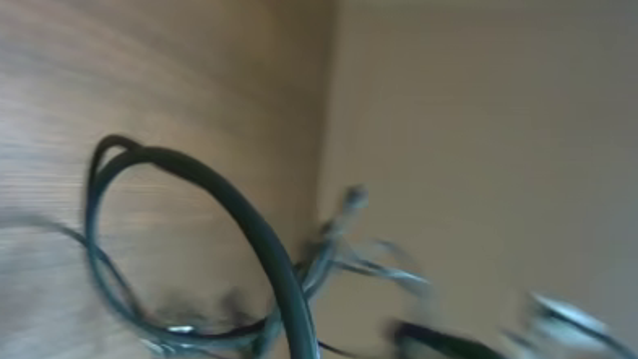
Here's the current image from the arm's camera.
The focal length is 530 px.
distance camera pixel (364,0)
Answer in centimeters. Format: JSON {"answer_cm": 96.1}
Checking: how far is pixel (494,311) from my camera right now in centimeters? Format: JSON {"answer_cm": 89.2}
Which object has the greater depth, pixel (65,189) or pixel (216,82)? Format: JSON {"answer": "pixel (216,82)"}
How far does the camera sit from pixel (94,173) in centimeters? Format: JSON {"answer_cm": 38.0}
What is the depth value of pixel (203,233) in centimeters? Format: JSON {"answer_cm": 55.1}
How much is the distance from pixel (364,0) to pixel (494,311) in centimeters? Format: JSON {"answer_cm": 59.0}
